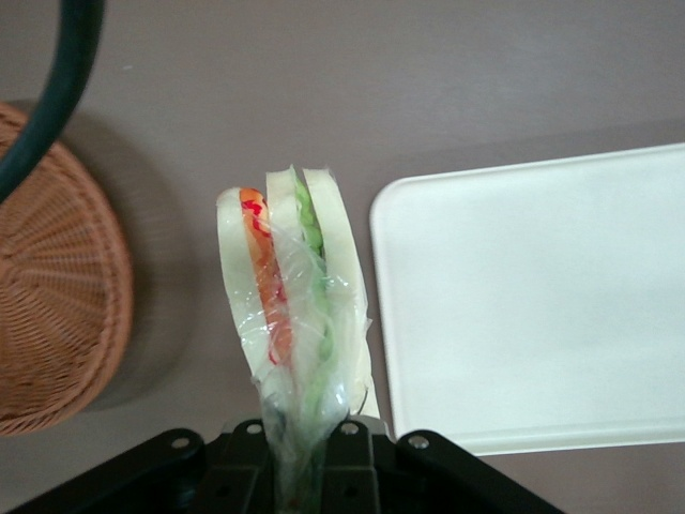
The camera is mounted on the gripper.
Locate the tray with one point. If it isn't there, say null.
=> <535, 311>
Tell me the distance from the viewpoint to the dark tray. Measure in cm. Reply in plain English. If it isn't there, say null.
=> null
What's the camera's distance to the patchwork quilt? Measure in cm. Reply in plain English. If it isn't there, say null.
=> null
Is there a sandwich in this image?
=> yes
Give the pixel coordinates of the basket. If it isn't there, say null.
=> <59, 311>
